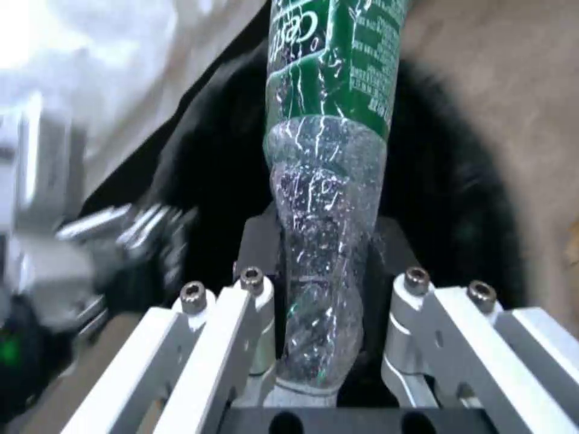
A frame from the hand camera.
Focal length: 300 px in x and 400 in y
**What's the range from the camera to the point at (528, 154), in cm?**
58.0 cm

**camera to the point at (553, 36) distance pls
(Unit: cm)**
71.9 cm

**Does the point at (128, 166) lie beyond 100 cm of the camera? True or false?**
false

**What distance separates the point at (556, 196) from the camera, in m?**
0.520 m

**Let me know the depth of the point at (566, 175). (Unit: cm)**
53.4 cm

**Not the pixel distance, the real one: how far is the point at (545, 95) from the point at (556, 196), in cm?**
22.5 cm

